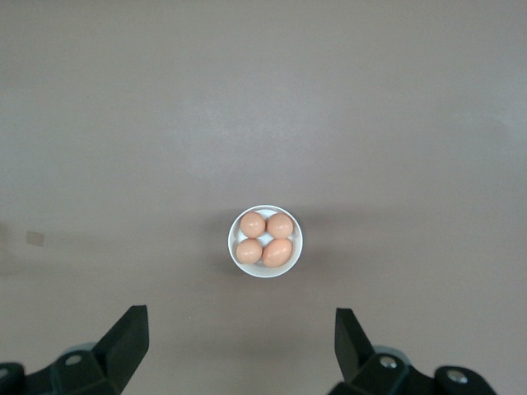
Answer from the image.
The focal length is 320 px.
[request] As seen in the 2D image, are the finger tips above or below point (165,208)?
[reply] below
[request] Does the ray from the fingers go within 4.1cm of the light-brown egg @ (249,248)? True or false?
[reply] false
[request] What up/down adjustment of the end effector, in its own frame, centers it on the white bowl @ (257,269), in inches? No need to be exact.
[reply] down by 4in
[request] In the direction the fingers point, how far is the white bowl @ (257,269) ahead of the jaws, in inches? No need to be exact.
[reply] about 14in
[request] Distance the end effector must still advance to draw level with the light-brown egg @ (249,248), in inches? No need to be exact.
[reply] about 13in
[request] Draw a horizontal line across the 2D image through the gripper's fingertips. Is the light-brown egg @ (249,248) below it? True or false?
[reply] false
